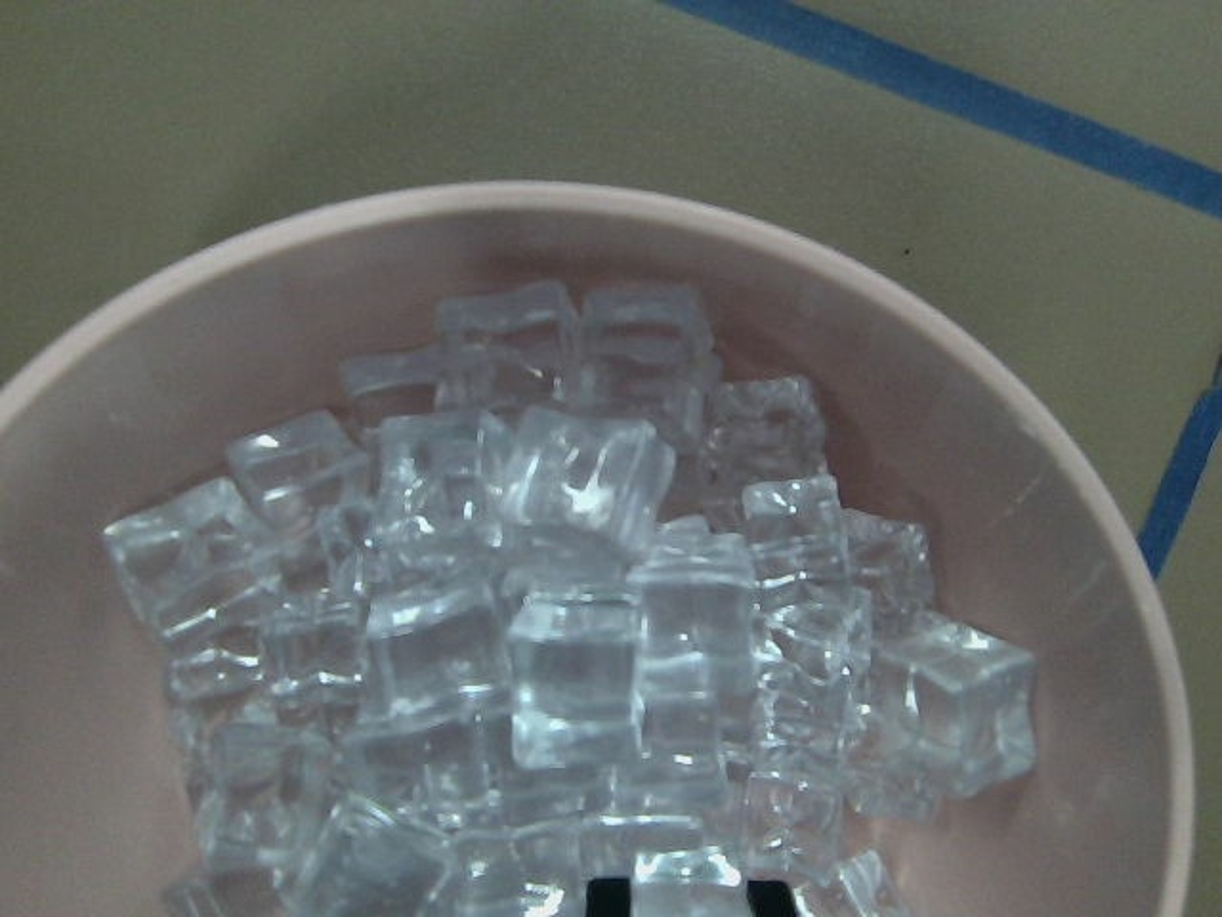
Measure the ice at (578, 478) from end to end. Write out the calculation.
True size ≈ 2.8 cm
Edge pixels: (509, 467), (665, 492)
Size in the image = √((665 − 509)² + (492 − 467)²) = 158 px
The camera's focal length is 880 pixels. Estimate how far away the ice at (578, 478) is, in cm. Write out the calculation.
Depth = focal length × true size / size in the image = 880 × 2.8 / 158 = 15.6 cm
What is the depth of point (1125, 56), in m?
0.208
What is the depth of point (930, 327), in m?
0.119
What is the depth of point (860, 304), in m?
0.122
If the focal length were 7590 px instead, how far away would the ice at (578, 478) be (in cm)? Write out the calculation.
Depth = focal length × true size / size in the image = 7590 × 2.8 / 158 = 134.5 cm
